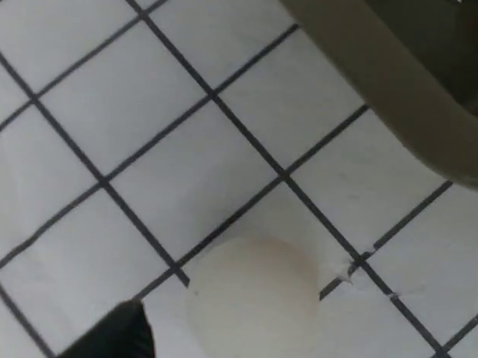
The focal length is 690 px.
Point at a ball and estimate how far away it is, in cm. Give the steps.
Location: (254, 278)
Opposite edges: (187, 304), (318, 304)
Apparent size = 318 - 187 = 131 px
Physical size ≈ 4.1 cm
Depth = focal length * physical size / apparent size = 690 * 4.1 / 131 = 21.6 cm
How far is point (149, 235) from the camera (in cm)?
23.6
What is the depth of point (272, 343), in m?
0.206
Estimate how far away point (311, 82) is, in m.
0.247
